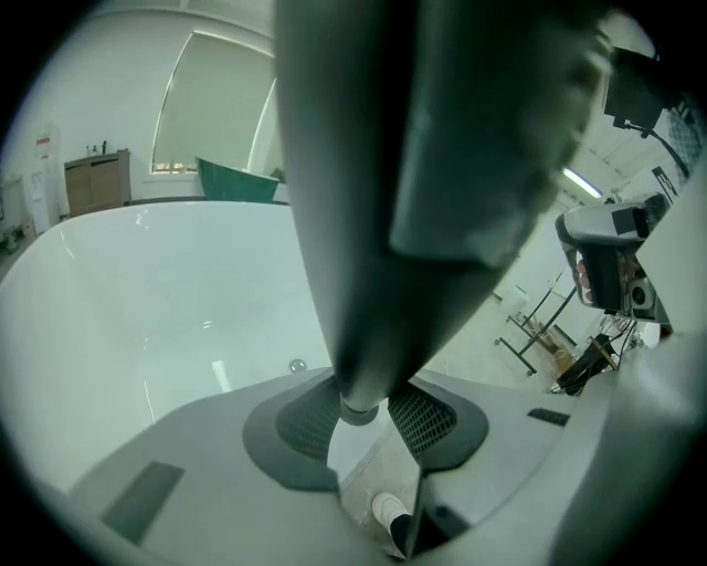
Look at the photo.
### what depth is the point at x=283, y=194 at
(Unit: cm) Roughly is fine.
around 290 cm

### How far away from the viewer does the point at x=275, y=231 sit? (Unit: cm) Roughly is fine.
around 64 cm

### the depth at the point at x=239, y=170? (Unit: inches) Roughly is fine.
around 66 in

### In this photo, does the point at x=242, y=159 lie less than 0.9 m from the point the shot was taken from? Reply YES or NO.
NO

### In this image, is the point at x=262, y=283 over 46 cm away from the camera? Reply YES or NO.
YES

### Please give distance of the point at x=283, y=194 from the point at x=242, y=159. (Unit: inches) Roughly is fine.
around 39 in

